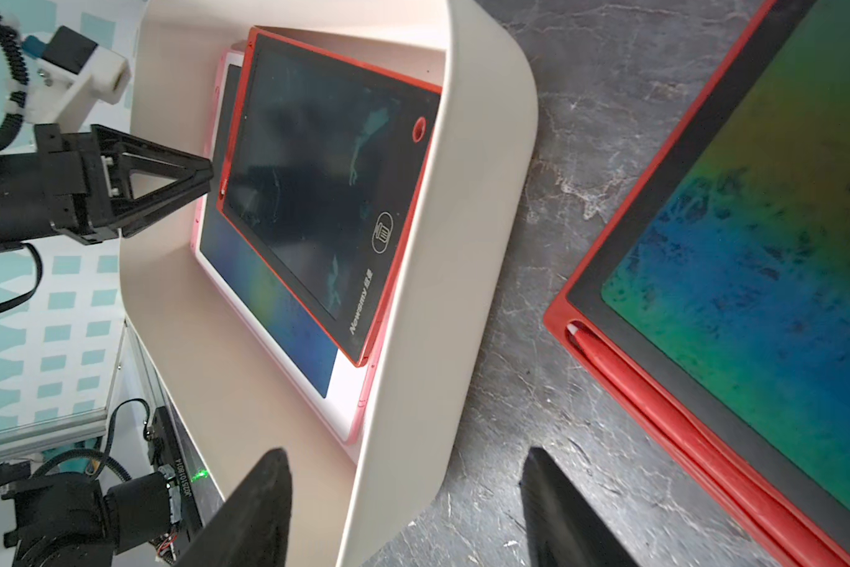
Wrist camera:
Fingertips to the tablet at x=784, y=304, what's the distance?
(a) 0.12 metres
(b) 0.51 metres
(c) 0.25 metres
(a) 0.12 metres

